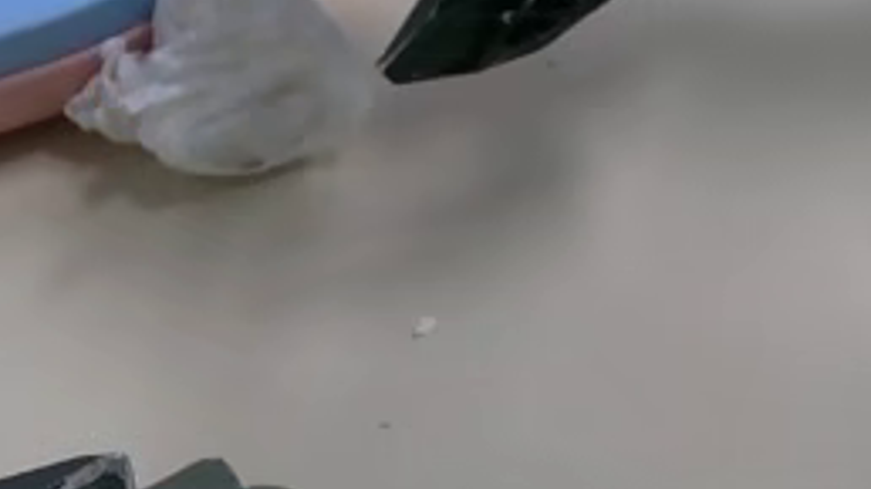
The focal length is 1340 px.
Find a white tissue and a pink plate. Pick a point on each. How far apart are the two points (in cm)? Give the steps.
White tissue: pixel (251, 82), depth ≈ 30.1 cm
Pink plate: pixel (5, 106), depth ≈ 31.1 cm
Offset in the image plane ≈ 6.0 cm
Depth offset = 31.1 − 30.1 = 1.0 cm
Distance = √(offset in the image plane² + depth offset²) = √(6.0² + 1.0²) = 6.1 cm
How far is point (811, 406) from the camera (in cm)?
24.7
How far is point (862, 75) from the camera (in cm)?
32.4
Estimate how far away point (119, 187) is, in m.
0.314
